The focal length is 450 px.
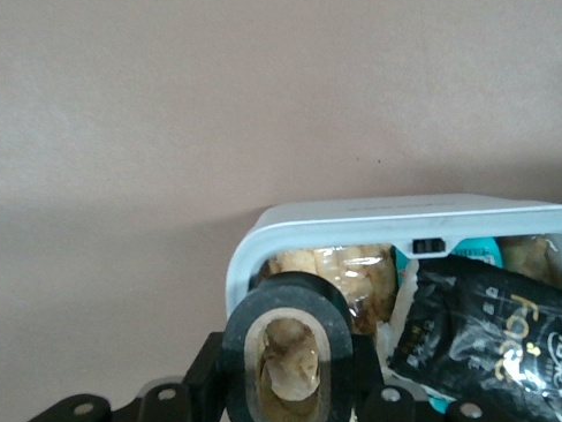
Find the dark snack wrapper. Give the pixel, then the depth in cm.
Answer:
(496, 344), 16.4 cm

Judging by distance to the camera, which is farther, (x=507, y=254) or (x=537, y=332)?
(x=507, y=254)

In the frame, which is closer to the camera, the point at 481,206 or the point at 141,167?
the point at 481,206

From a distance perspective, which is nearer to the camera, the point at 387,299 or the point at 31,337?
the point at 387,299

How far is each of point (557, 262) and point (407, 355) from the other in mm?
73

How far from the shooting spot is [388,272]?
0.189 meters

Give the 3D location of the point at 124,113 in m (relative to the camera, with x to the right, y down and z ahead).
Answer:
(-0.091, -0.057, 0.270)

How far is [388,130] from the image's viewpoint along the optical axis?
0.873ft

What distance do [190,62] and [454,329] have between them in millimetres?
203

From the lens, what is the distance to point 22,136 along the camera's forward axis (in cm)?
27.3

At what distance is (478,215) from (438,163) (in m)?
0.123

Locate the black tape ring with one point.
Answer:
(290,379)

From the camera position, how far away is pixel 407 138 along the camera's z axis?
0.266 metres

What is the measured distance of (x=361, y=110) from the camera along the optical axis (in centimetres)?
26.5

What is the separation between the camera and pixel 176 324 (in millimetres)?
284

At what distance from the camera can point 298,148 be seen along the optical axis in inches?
10.59

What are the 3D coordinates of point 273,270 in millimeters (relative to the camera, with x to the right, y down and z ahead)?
(-3, 22, 167)

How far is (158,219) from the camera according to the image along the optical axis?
10.88 inches

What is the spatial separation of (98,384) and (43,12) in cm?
22.5
